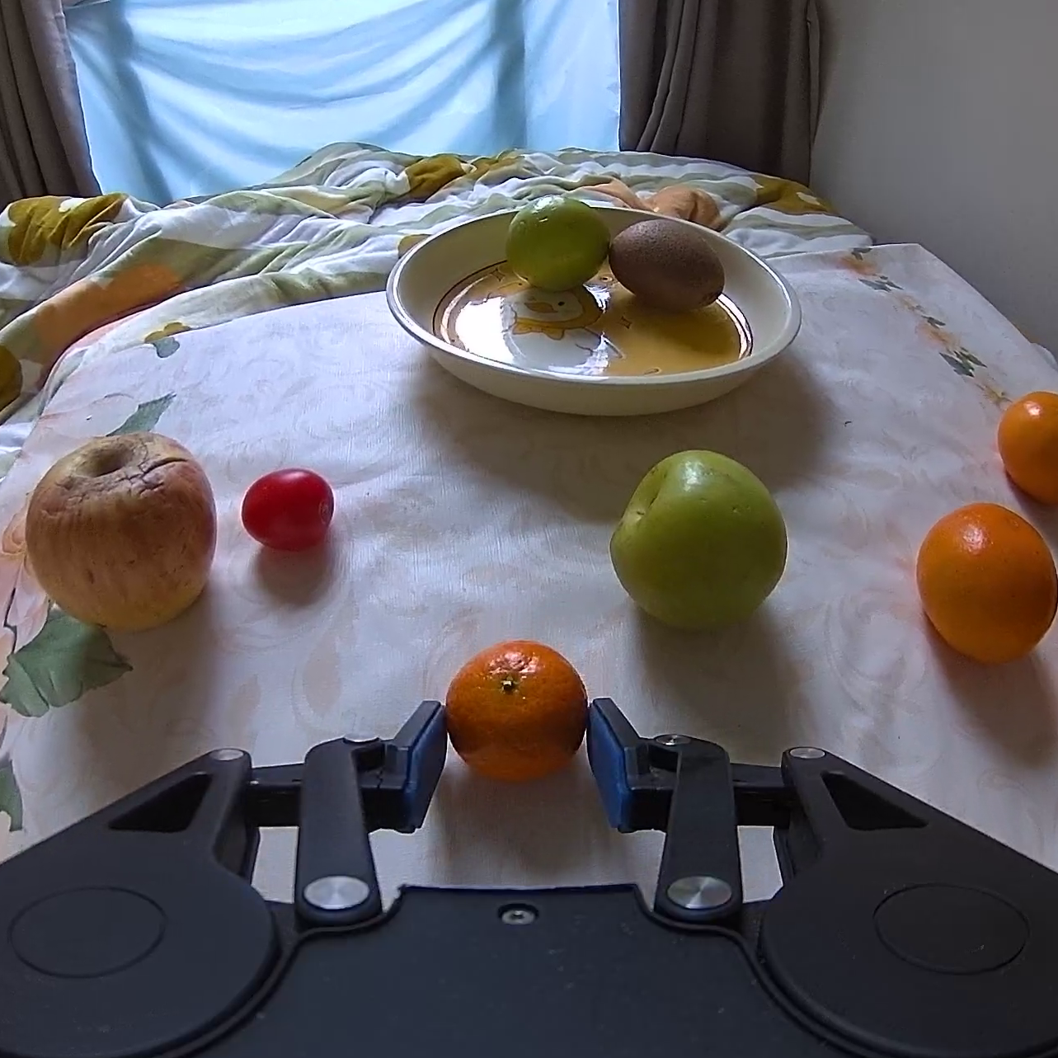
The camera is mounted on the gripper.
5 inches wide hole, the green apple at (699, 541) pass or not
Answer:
yep
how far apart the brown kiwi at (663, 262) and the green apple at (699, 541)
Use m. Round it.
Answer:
roughly 0.18 metres
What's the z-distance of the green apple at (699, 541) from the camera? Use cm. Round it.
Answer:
roughly 16 centimetres
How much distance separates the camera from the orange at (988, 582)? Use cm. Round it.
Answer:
roughly 15 centimetres
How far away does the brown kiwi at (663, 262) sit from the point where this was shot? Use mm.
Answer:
roughly 263 millimetres
